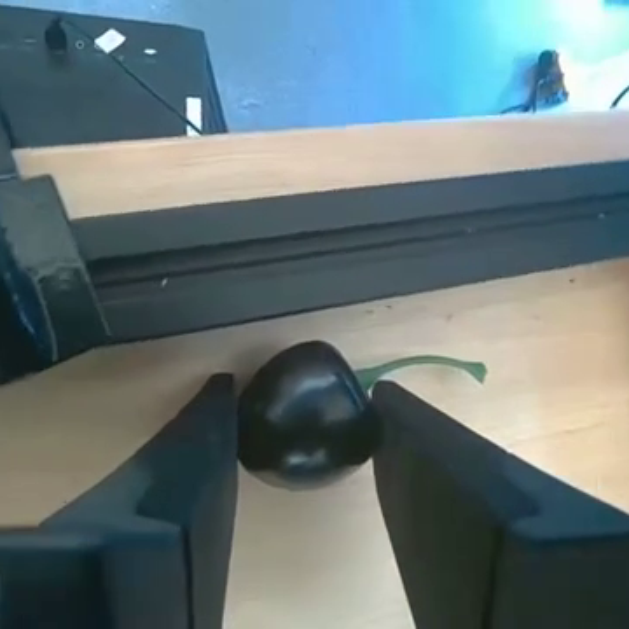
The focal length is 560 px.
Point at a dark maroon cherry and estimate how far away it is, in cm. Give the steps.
Pixel: (304, 434)
Edges: (268, 362), (331, 479)
Span in the image = sqrt((331 - 268)^2 + (479 - 362)^2) = 133 px
True span ≈ 2.2 cm
Depth = focal length * true span / span in the image = 560 * 2.2 / 133 = 9.3 cm
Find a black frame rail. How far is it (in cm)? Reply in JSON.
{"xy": [226, 262], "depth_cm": 9.3}
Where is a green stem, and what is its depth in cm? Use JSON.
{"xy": [465, 366], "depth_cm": 12.2}
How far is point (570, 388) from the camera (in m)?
0.131
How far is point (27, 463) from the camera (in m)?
0.096
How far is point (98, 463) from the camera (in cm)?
9.9
